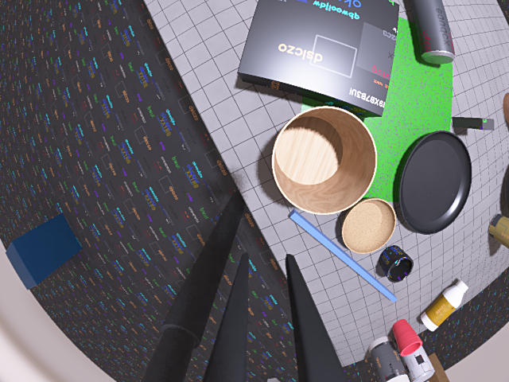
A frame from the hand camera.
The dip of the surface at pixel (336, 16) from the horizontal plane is 0 deg.
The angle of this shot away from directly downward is 17 deg.
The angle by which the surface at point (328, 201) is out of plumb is 1 deg.
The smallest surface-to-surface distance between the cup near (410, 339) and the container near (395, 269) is 165 mm.
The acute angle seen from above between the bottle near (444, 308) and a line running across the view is 59 deg.
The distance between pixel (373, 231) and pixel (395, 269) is 90 mm.
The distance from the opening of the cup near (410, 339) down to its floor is 71 mm.
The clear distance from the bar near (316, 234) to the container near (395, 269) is 20 mm.
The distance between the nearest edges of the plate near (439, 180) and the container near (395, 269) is 35 mm.
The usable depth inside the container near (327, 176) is 88 mm.
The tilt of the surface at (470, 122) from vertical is 0 deg.
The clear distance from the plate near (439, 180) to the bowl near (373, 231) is 13 mm.
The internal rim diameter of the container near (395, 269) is 41 mm.
